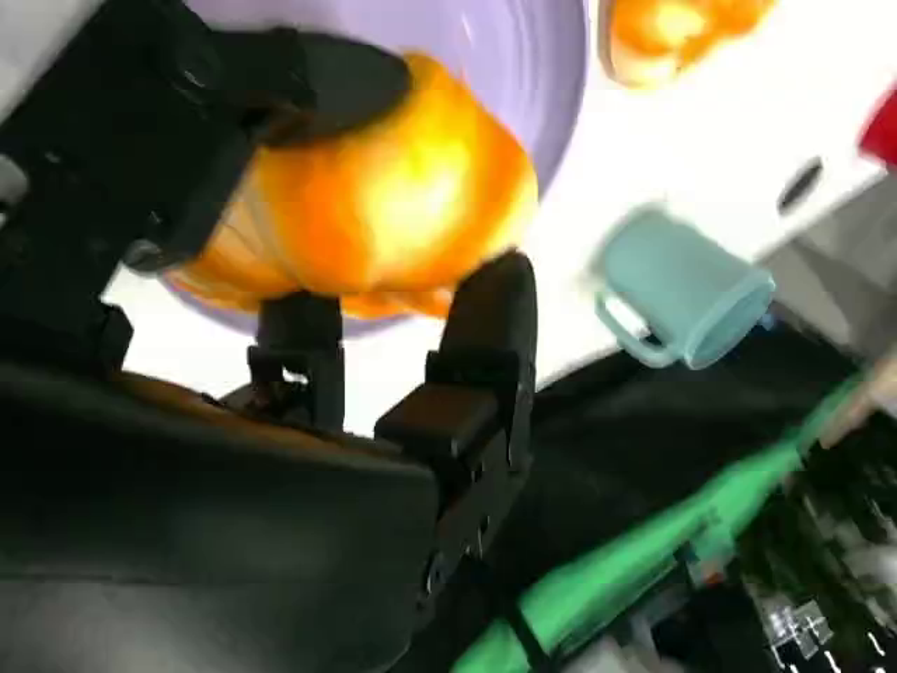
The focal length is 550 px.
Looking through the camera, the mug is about 360 millimetres away.
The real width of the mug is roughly 126 millimetres.
